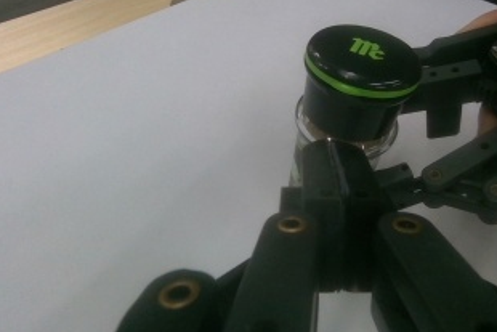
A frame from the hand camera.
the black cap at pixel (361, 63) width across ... 3.6cm
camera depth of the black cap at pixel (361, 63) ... 11.4cm
